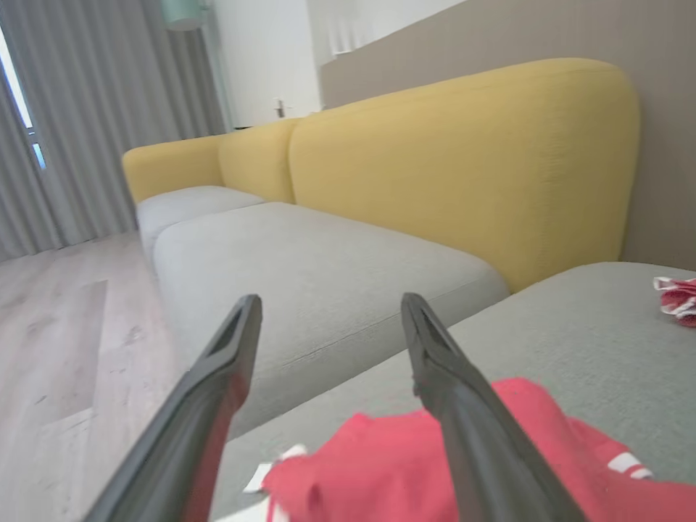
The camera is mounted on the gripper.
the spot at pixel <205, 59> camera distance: 3049 mm
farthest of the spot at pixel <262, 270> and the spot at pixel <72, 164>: the spot at pixel <72, 164>
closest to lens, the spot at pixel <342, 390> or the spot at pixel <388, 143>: the spot at pixel <342, 390>
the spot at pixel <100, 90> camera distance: 2691 mm
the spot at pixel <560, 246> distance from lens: 670 mm
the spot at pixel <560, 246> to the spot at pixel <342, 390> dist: 538 mm
